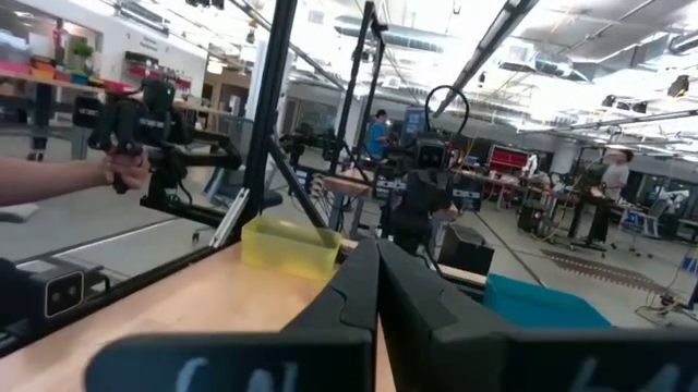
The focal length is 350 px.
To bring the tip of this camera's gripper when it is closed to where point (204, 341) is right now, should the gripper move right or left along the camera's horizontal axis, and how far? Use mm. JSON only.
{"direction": "left", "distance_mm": 24}

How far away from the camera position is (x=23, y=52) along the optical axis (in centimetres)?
329.5

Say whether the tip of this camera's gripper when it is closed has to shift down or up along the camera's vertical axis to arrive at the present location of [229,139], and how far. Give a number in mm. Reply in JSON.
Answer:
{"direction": "up", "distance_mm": 177}

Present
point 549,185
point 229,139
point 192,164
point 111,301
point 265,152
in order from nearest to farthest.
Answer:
point 111,301 < point 265,152 < point 192,164 < point 229,139 < point 549,185

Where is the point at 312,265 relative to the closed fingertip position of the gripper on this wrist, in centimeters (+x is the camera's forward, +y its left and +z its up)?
(54.7, 7.6, -11.4)

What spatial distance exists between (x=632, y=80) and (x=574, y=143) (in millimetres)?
1025

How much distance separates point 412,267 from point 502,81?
18.152 feet

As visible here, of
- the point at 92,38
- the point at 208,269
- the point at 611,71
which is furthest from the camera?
the point at 611,71

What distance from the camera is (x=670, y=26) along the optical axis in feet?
11.79

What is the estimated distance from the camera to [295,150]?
2.20 m

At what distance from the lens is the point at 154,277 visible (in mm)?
537

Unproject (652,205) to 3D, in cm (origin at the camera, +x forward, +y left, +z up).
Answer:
(471.7, -413.0, -15.4)

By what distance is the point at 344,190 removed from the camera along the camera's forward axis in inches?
76.99

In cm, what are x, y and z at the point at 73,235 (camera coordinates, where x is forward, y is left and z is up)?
(244.7, 192.5, -29.4)

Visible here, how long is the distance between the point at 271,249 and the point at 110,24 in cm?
474.1

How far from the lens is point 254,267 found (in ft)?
2.17

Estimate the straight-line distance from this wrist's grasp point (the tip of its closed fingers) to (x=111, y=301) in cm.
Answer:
48.9

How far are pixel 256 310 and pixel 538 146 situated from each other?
5475 mm

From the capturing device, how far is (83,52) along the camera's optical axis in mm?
3729

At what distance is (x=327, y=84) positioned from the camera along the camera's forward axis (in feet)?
15.09

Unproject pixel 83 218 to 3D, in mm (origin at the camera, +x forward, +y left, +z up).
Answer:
(2789, 2115, -196)

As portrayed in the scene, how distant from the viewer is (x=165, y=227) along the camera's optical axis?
3.01 metres

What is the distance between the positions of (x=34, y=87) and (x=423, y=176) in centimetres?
433.8

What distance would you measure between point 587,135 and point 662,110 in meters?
0.91

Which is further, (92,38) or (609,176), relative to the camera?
(609,176)

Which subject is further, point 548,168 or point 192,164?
point 548,168

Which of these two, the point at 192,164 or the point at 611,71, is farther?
the point at 611,71
